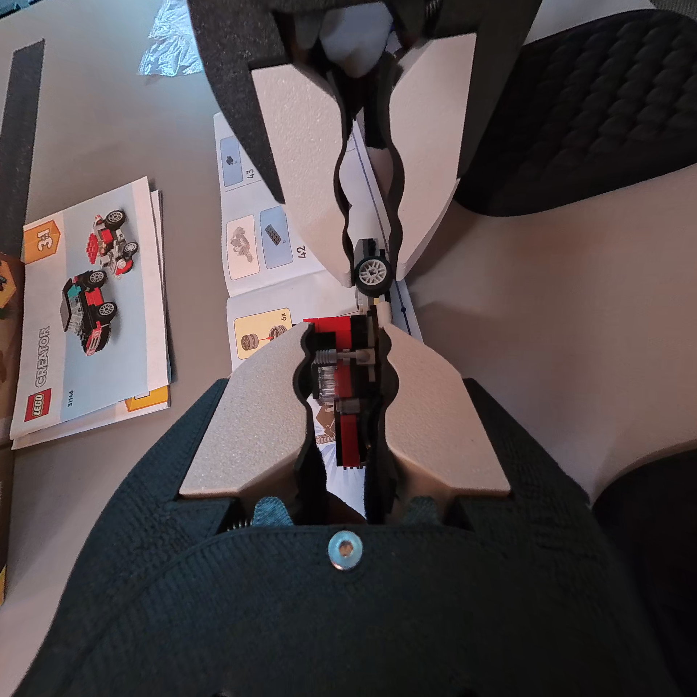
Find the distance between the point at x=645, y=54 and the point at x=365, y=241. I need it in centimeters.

22.1 cm

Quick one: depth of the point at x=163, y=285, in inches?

9.1 in

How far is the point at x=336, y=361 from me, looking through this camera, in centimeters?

14.6 cm

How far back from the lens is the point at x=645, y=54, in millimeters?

188 mm

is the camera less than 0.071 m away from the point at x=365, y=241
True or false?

False

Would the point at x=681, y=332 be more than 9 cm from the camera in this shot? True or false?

True

